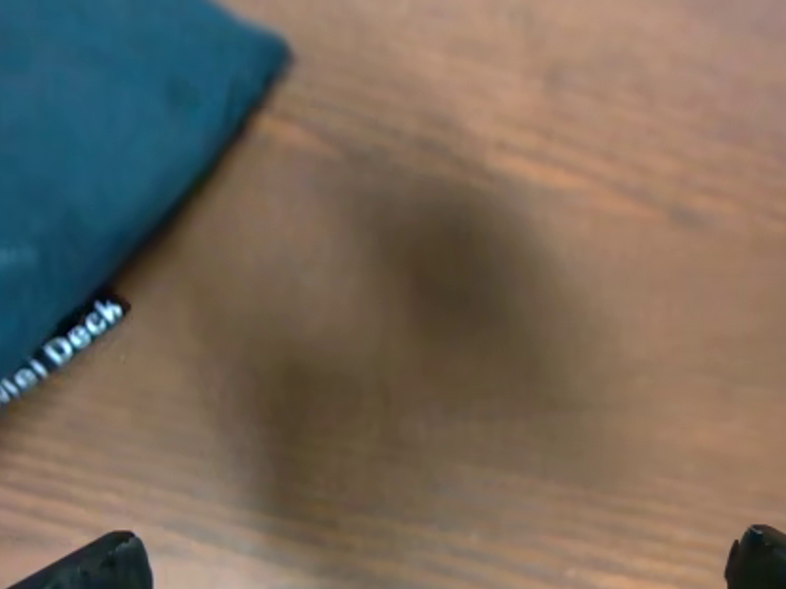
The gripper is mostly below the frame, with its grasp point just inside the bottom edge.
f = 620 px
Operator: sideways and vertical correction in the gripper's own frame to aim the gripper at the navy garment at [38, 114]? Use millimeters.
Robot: Move the gripper 130 millimeters left and 52 millimeters up.
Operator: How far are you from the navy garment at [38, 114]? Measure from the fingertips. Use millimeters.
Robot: About 197 millimeters straight-line.
